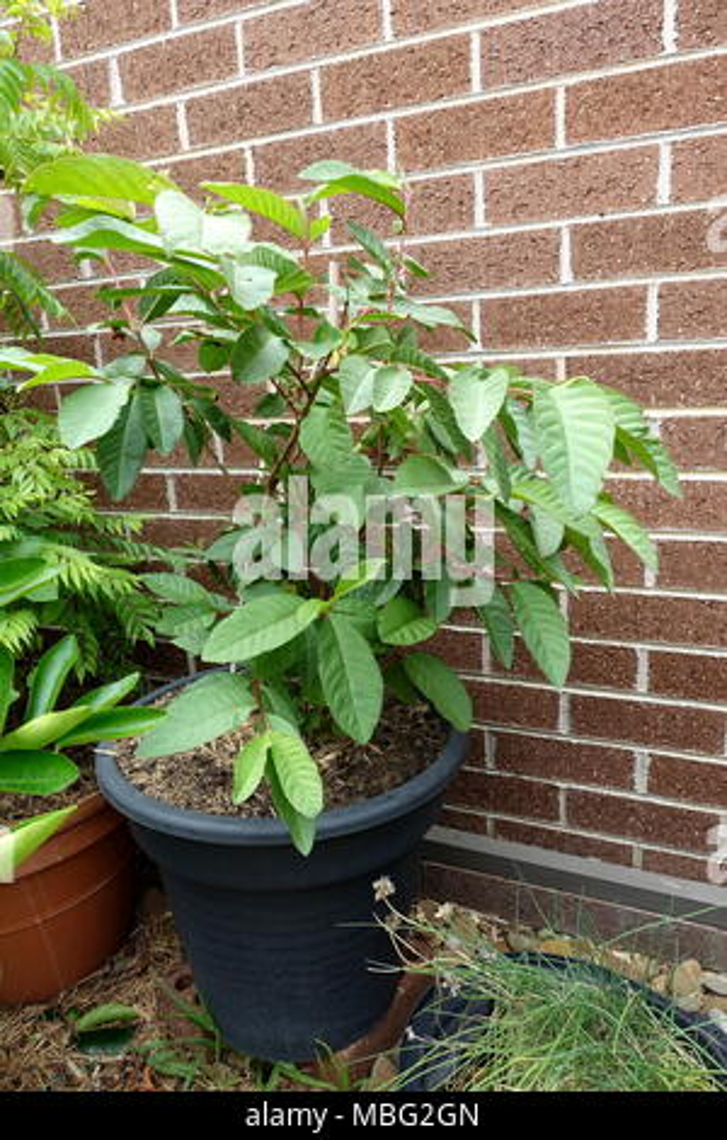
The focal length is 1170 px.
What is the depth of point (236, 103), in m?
1.737
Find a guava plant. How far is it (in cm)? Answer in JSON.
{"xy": [340, 452], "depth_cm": 127.1}
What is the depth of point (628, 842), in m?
1.745
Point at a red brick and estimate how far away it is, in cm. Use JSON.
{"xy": [573, 185], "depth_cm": 154.4}
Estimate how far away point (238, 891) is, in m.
1.411
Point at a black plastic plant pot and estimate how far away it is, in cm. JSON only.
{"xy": [287, 908], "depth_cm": 142.5}
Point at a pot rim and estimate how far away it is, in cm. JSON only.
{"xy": [270, 830], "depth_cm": 132.4}
